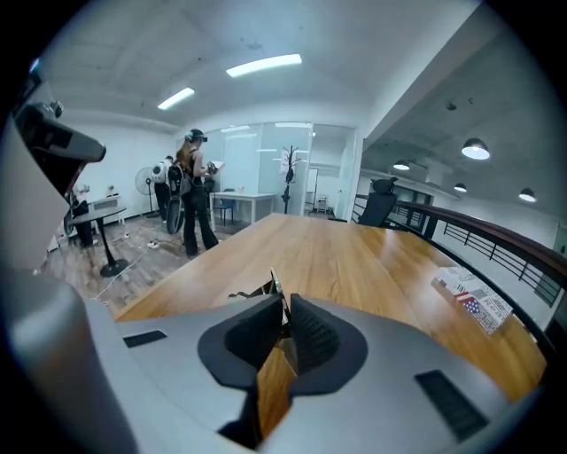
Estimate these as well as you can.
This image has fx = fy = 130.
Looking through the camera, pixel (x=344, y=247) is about 0.491 m away.
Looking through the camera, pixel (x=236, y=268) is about 0.325 m away.
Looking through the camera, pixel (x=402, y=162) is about 3.671 m away.
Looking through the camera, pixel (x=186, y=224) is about 1.690 m away.
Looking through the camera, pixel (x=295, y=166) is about 2.973 m away.
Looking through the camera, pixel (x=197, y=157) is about 1.371 m away.
